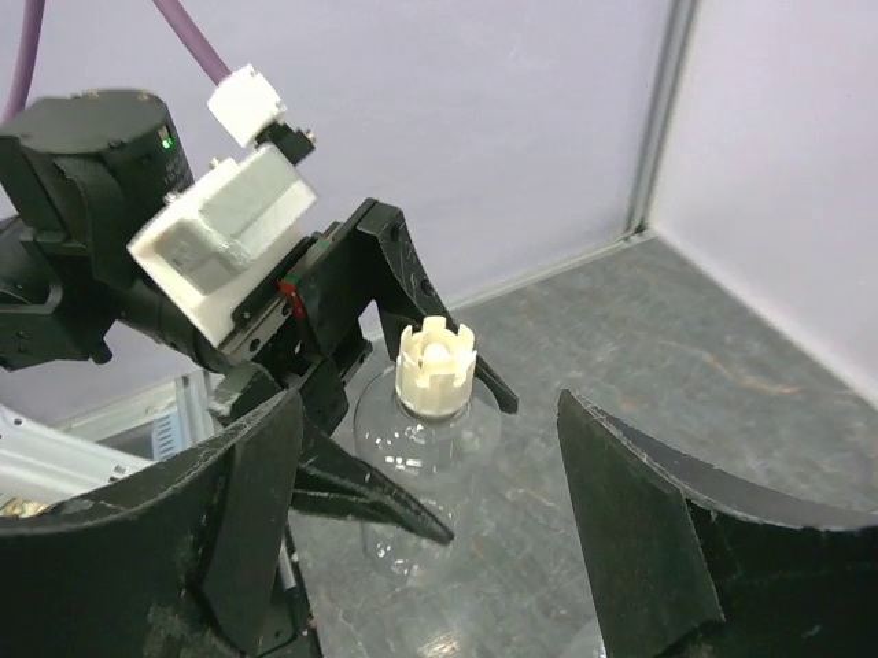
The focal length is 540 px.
Is the white bottle cap inside 0.1 m of the manipulator's finger tips?
[1] No
[2] Yes
[2]

